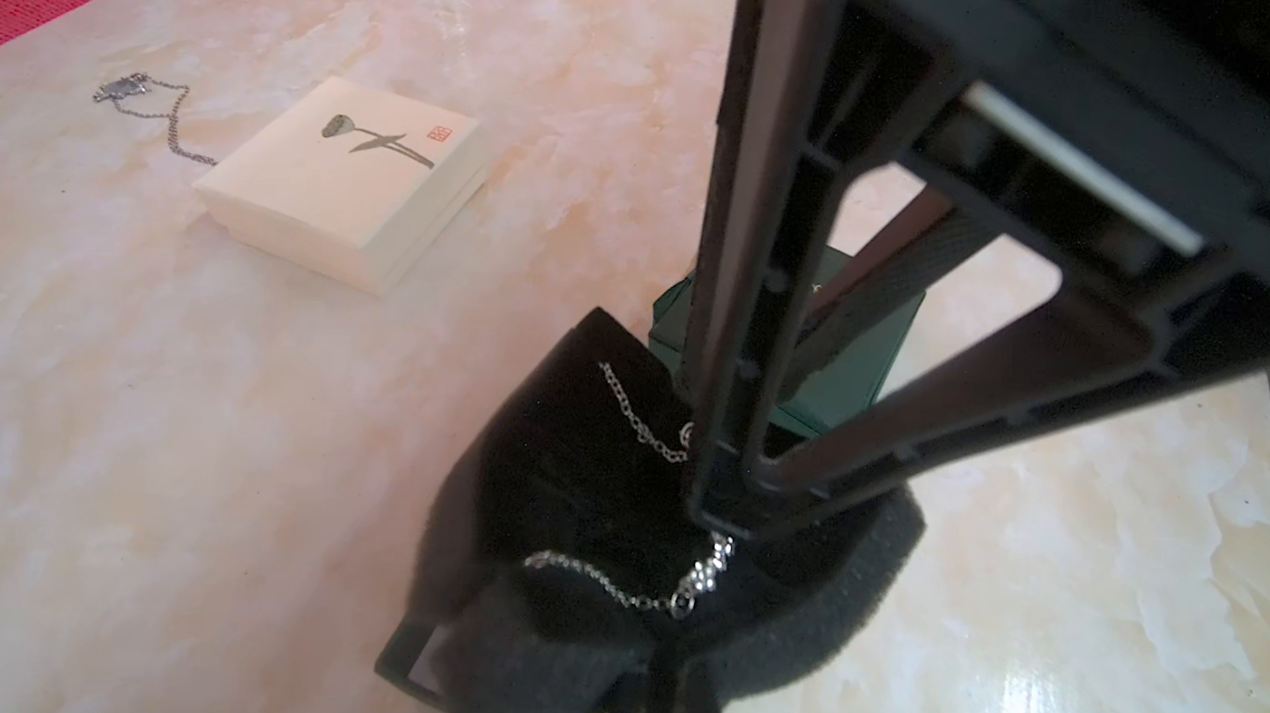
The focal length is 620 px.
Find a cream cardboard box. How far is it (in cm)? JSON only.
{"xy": [346, 187], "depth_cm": 26.7}
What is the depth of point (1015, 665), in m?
0.196
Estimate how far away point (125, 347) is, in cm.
25.8
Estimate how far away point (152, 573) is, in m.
0.206
